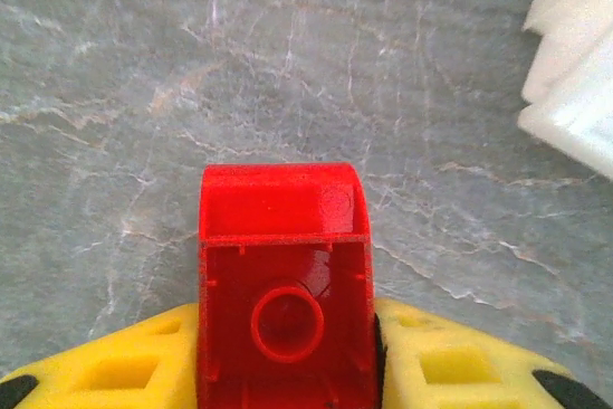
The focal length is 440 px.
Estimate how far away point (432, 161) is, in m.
0.152
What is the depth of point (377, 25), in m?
0.158
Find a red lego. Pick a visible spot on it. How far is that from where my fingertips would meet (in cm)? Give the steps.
Where the fingertips would meet: pixel (294, 324), depth ≈ 9.4 cm
Red lego: pixel (288, 361), depth ≈ 7.9 cm
Forward = object depth - fingertip depth = 7.9 - 9.4 = -1.5 cm
Right of the fingertips ≈ -0.1 cm
Down from the fingertips ≈ 0.1 cm
Total distance = sqrt(forward^2 + right^2 + down^2) = sqrt((-1.5)^2 + (-0.1)^2 + 0.1^2) = 1.5 cm
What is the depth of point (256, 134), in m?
0.143
